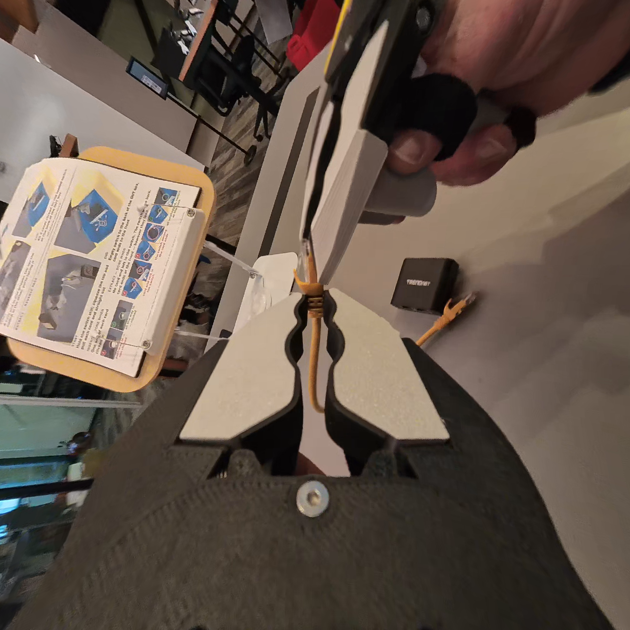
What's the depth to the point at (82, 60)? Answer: The camera is 499.7 centimeters from the point at (82, 60).
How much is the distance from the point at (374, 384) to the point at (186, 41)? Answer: 293.8 centimeters or so.
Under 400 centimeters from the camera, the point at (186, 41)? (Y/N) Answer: Y.
